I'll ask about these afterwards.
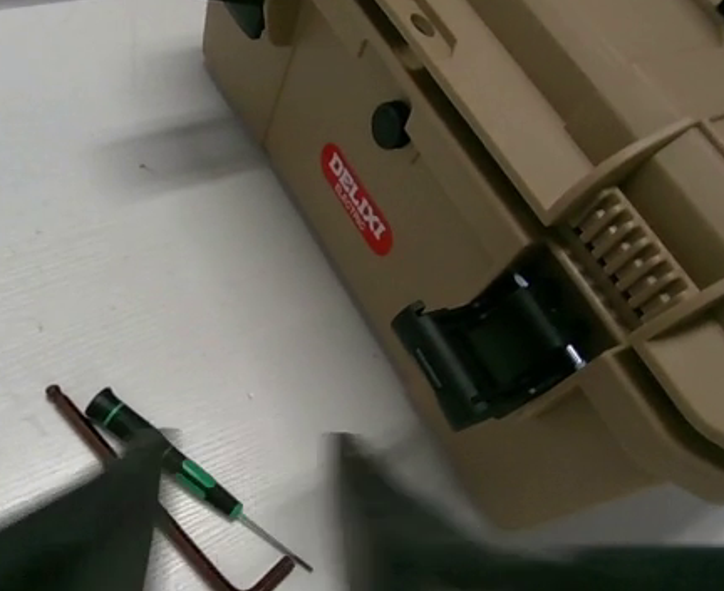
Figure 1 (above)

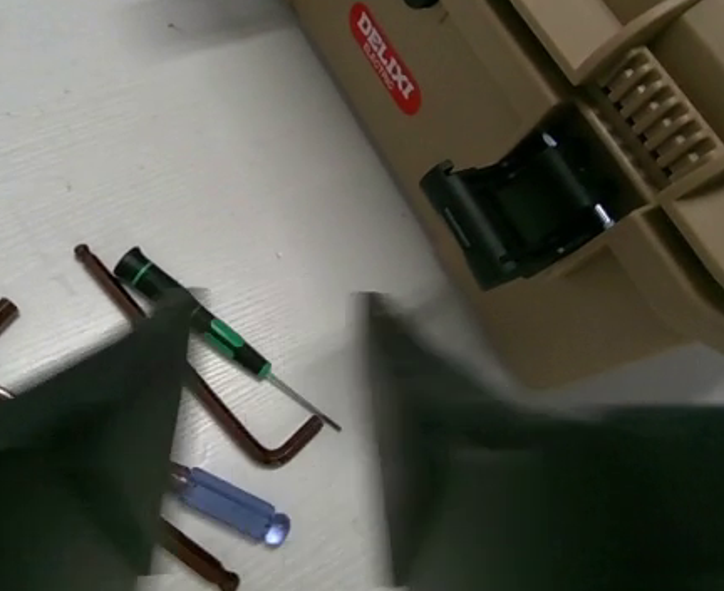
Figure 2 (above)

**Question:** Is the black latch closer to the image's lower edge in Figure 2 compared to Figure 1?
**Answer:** no

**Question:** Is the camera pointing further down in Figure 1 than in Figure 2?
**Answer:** no

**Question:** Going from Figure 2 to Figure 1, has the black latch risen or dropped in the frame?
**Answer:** dropped

